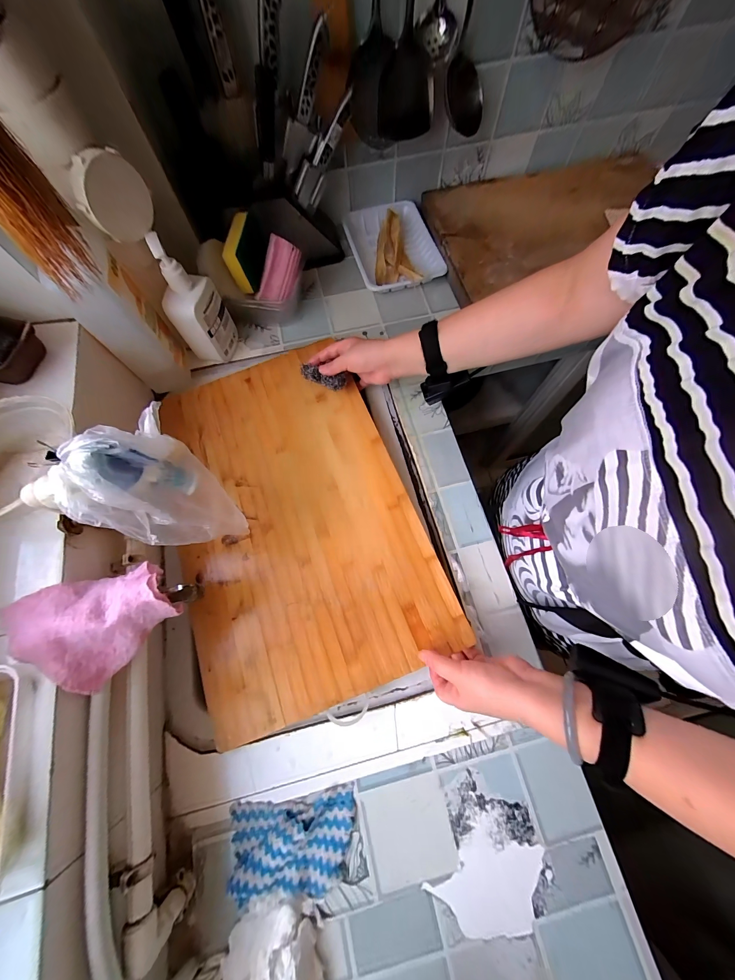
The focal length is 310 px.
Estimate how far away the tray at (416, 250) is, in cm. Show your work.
Edge pixels: (377, 205), (410, 286)
Actual span ≈ 18.4 cm
Apparent span = √((410 - 377)² + (286 - 205)²) = 87 px
Distance = focal length × actual span / apparent span = 310 × 18.4 / 87 = 65.6 cm
